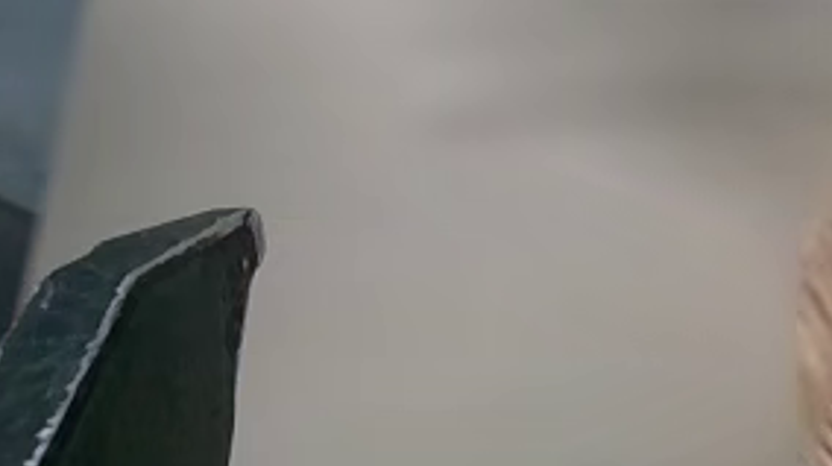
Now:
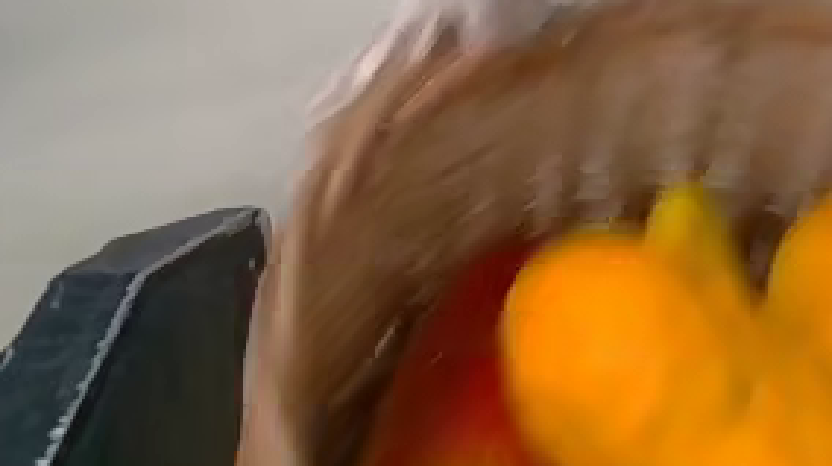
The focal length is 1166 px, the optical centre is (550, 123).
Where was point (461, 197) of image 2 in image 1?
out of view
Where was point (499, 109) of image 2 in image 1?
out of view
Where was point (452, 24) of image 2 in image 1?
out of view
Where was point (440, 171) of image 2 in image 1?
out of view
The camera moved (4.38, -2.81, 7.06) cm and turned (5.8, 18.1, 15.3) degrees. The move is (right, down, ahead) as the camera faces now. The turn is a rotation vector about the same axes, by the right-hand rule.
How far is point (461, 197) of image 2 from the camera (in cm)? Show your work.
In image 1: out of view, so can't triangulate
Depth ≈ 24.9 cm
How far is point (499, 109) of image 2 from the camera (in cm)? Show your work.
In image 1: out of view, so can't triangulate
Depth ≈ 24.4 cm
